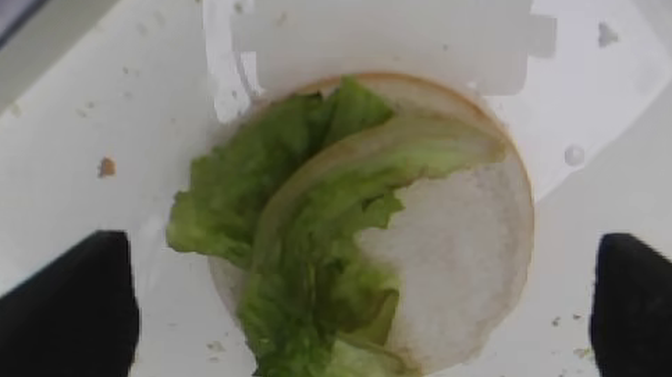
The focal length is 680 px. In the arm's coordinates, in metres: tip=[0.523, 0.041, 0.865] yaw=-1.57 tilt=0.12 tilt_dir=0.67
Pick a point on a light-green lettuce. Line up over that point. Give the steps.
Light-green lettuce: pixel (313, 245)
Spot straight below the gripper: (378, 175)
Error right in the image ≈ -0.017 m
Error up in the image ≈ -0.020 m
Image right, in the arm's axes = (cos(yaw), sin(yaw)) = (cos(-1.57), sin(-1.57)) = (0.001, -1.000)
Image up, in the arm's axes = (-sin(yaw), cos(yaw)) = (1.000, 0.001)
Move = error right * image right + error up * image up = -0.017 * (0.001, -1.000) + (-0.020) * (1.000, 0.001) = (-0.020, 0.017) m
Target = tip + move = (0.523, 0.041) + (-0.020, 0.017) = (0.503, 0.058) m
Length of the move = sqrt((-0.020)^2 + 0.017^2) = 0.026 m
Already lined up (within 0.02 m)? 0.026 >= 0.02, so no
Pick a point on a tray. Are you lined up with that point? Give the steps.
Tray: pixel (640, 188)
Spot straight below the gripper: (378, 175)
Error right in the image ≈ 0.076 m
Error up in the image ≈ -0.017 m
Image right, in the arm's axes = (cos(yaw), sin(yaw)) = (cos(-1.57), sin(-1.57)) = (0.001, -1.000)
Image up, in the arm's axes = (-sin(yaw), cos(yaw)) = (1.000, 0.001)
Move = error right * image right + error up * image up = 0.076 * (0.001, -1.000) + (-0.017) * (1.000, 0.001) = (-0.017, -0.076) m
Target = tip + move = (0.523, 0.041) + (-0.017, -0.076) = (0.506, -0.035) m
Length of the move = sqrt((-0.017)^2 + (-0.076)^2) = 0.078 m
Lined up (within 0.02 m)? 0.078 >= 0.02, so no
